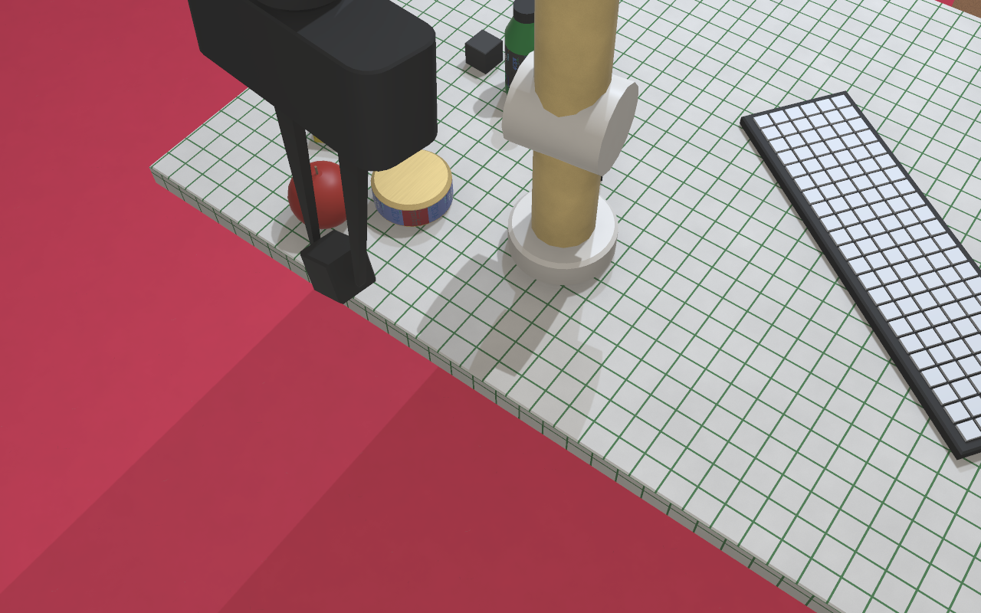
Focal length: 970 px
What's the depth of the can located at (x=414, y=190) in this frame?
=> About 997 millimeters.
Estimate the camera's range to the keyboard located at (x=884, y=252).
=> Somewhere near 963 millimeters.
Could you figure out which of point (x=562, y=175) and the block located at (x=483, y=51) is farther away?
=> That would be the block located at (x=483, y=51).
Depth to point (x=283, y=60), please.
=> Roughly 415 millimeters from the viewpoint.
